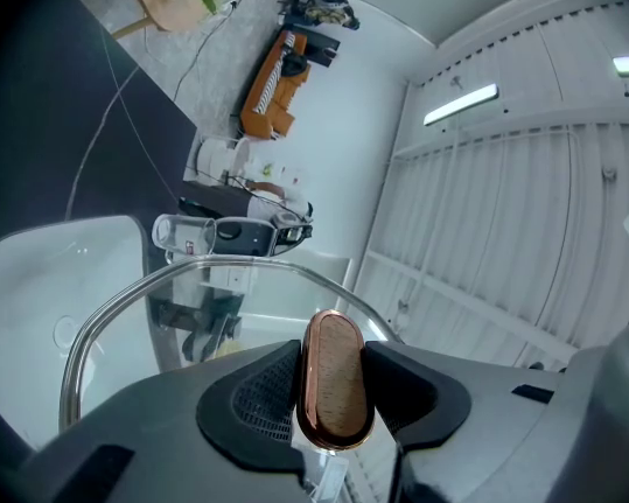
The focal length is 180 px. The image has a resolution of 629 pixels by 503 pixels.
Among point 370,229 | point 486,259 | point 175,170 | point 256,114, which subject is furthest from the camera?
point 370,229

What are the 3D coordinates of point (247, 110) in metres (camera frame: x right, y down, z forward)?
(-0.871, -1.775, 1.862)

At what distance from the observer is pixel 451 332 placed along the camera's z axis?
1501 mm

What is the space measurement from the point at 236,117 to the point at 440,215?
9.994ft

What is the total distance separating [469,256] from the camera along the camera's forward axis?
149.2 centimetres

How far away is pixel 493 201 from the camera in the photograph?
50.48 inches

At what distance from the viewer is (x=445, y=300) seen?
1.678 m

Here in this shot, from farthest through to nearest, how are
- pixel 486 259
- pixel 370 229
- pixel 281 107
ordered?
pixel 370 229 → pixel 281 107 → pixel 486 259

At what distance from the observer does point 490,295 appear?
1183 mm

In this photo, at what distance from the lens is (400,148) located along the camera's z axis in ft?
9.393

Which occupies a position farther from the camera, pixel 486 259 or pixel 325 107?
pixel 325 107

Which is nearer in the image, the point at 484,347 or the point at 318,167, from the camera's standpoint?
the point at 484,347

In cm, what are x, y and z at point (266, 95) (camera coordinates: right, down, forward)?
(-67.2, -205.7, 189.3)

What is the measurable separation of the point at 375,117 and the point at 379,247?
8.219ft

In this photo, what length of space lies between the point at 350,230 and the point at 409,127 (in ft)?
7.826

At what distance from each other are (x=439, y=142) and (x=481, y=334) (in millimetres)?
2482

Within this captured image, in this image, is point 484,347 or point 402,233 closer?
point 484,347

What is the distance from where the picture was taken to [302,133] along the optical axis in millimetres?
2650

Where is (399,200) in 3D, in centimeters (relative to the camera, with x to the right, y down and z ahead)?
(148.4, -91.5, 285.4)

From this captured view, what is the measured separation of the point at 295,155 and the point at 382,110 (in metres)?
1.939

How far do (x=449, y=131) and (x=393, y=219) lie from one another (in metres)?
1.655

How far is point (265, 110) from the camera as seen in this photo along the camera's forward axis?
200.2 centimetres

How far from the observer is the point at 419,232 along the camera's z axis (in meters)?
2.294
